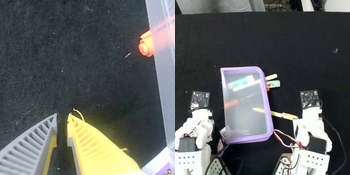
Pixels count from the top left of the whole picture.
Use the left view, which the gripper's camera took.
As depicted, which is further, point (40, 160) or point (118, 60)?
point (118, 60)

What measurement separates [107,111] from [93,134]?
3.1 centimetres

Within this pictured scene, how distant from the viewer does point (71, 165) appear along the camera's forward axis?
0.432ft

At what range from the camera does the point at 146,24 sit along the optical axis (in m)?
0.14

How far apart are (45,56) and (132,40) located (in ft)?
0.19

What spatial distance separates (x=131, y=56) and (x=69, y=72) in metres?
0.04

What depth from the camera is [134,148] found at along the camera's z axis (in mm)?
132

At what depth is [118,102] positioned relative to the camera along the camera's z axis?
13.4cm

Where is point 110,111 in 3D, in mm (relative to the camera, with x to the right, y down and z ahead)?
(15, 16, 134)

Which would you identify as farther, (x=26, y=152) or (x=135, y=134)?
(x=135, y=134)

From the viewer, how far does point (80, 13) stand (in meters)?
0.14

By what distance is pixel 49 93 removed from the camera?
0.442 feet

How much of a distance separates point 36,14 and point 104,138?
9.4 centimetres

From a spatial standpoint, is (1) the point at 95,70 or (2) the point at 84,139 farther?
(1) the point at 95,70

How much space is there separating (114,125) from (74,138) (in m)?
0.04

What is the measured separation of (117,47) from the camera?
136mm

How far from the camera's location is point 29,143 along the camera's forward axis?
0.325 feet

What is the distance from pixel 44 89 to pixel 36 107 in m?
0.01

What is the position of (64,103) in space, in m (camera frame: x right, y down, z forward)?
(-0.015, 0.011, 0.134)

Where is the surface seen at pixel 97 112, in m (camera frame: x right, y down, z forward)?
(0.007, 0.016, 0.134)

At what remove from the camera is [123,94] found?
0.13 meters
